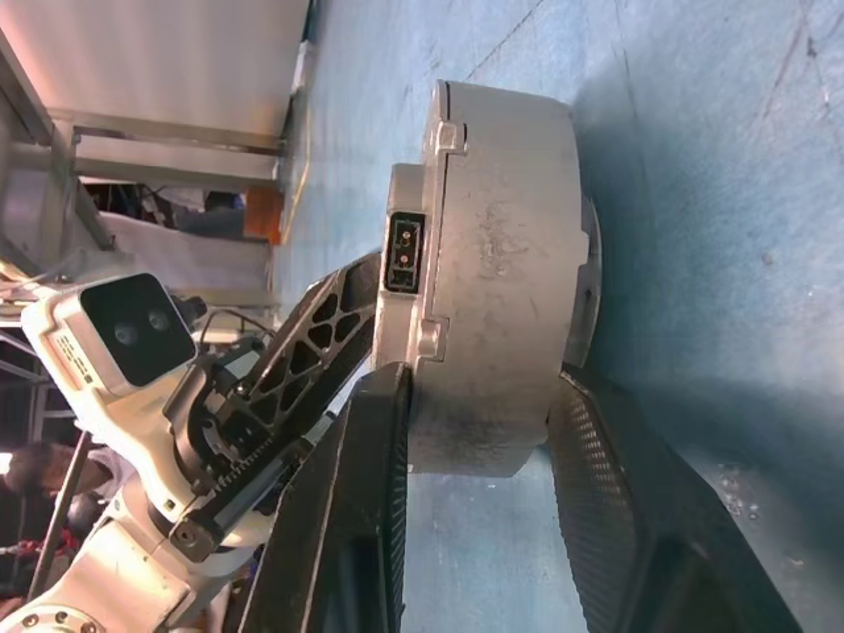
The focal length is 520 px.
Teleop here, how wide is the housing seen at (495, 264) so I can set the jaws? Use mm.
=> 37
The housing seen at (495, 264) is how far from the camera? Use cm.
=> 8.9
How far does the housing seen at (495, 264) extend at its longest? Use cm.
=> 7.9
